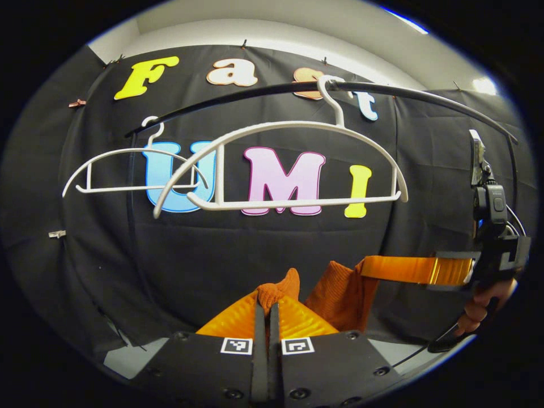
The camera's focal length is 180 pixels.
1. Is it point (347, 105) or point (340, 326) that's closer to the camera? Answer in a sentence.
The closer one is point (340, 326).
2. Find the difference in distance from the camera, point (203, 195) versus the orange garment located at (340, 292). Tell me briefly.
By about 43.2 cm.
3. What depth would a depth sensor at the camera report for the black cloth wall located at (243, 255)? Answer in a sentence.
That's 65.8 cm.
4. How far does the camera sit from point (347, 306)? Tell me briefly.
Somewhere near 16.2 cm.
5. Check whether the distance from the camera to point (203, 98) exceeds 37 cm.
Yes
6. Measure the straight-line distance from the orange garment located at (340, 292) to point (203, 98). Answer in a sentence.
It's about 83.4 cm.
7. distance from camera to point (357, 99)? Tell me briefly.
Estimated at 74.2 cm.
